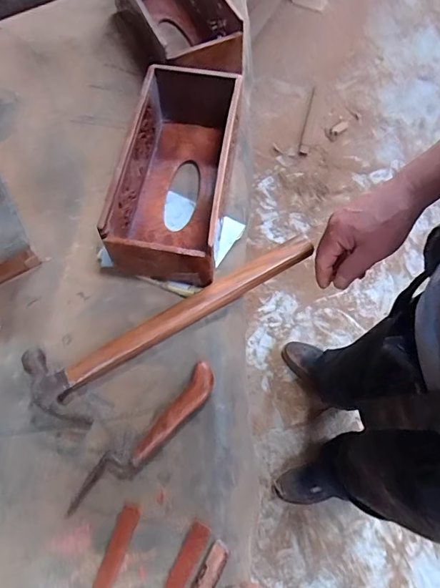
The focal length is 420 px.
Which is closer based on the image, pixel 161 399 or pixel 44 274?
pixel 161 399

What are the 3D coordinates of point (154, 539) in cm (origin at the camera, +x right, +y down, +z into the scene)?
(-6.4, 23.9, 41.1)

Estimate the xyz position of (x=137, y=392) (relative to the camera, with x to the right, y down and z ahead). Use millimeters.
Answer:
(-92, 110, 468)

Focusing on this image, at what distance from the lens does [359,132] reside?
1.675 meters

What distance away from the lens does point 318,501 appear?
3.711ft

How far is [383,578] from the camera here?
1.065 metres

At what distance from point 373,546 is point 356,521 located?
0.069 meters

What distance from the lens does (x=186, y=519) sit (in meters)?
0.415

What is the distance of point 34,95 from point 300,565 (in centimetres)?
119.5

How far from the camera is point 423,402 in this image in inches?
14.94

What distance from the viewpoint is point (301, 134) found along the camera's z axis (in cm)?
166.3

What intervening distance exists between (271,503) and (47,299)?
2.929 ft

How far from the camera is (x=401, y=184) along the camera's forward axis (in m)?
0.415

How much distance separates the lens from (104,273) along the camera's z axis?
0.528 m

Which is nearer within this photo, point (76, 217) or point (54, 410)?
point (54, 410)

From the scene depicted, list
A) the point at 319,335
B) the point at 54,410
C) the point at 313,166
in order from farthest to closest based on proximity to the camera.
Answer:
1. the point at 313,166
2. the point at 319,335
3. the point at 54,410

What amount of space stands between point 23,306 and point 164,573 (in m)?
0.336

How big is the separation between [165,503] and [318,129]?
1582mm

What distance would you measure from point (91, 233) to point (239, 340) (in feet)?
0.791

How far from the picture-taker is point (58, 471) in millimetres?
438

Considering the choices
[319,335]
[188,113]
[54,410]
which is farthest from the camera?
[319,335]

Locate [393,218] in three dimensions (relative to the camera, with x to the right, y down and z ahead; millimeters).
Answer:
(172, -75, 415)

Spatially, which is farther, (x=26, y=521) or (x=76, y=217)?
(x=76, y=217)
